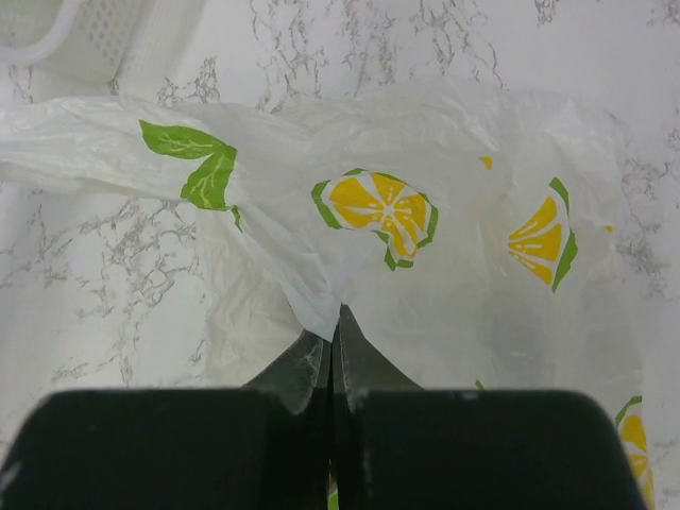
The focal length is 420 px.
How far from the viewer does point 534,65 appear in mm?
365

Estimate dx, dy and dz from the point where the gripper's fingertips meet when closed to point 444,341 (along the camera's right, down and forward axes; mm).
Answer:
(82, 44, 165)

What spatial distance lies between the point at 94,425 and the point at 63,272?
0.446m

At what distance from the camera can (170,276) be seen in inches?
15.18

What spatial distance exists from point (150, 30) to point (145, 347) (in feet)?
1.055

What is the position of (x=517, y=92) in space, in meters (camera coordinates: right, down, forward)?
(0.158, -0.144, 0.363)

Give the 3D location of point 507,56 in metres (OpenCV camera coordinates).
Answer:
(0.152, -0.179, 0.369)

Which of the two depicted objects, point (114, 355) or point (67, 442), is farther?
point (114, 355)

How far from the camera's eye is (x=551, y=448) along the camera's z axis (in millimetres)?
31

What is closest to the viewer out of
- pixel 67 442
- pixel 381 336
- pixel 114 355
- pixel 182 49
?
pixel 67 442

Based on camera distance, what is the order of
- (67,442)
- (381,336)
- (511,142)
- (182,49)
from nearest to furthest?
1. (67,442)
2. (381,336)
3. (511,142)
4. (182,49)

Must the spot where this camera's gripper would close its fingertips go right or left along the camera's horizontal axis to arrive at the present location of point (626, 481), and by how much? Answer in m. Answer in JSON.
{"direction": "right", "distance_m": 0.023}

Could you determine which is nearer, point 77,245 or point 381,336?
point 381,336

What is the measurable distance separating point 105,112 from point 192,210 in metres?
0.212

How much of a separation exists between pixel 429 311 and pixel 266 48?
29.6cm

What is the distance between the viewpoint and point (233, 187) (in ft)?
0.593

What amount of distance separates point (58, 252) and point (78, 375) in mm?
122

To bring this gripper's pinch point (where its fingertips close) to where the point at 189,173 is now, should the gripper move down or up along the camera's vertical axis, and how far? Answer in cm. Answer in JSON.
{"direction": "up", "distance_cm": 5.7}

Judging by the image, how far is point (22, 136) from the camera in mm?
177

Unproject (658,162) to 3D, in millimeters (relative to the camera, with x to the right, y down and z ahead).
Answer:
(264, -78, 339)

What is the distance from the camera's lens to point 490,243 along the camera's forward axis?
339mm

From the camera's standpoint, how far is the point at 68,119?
18.0 cm

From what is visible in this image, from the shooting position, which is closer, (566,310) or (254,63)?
(566,310)

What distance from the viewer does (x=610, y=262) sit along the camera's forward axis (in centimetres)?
33.5

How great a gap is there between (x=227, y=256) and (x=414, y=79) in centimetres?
23.4

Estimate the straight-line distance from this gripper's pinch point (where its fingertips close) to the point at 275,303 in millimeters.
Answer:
213

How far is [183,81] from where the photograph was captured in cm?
41.2
